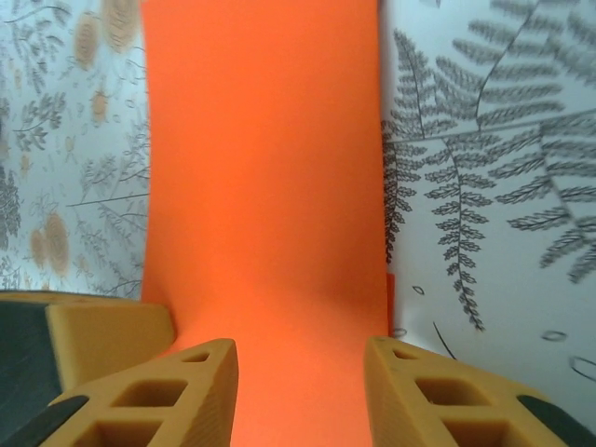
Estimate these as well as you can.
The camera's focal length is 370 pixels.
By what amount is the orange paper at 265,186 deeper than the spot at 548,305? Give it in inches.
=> 1.7 in.
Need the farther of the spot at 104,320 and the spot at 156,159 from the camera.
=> The spot at 156,159.
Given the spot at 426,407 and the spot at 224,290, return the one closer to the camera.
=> The spot at 426,407.
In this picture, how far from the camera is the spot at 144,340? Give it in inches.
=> 5.3 in.
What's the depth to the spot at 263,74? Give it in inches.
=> 4.8 in.
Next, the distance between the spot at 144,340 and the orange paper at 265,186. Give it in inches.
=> 2.9 in.
